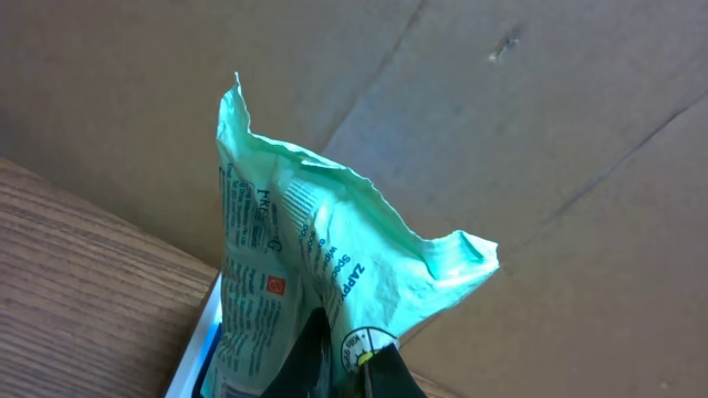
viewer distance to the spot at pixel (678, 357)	267 millimetres
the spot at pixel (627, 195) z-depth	208 millimetres
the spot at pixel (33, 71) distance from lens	221 millimetres
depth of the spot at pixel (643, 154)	195 millimetres
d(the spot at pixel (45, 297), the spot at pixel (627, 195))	327 millimetres
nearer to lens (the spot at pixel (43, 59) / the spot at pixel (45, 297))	the spot at pixel (45, 297)
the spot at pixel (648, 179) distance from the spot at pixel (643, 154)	18 millimetres
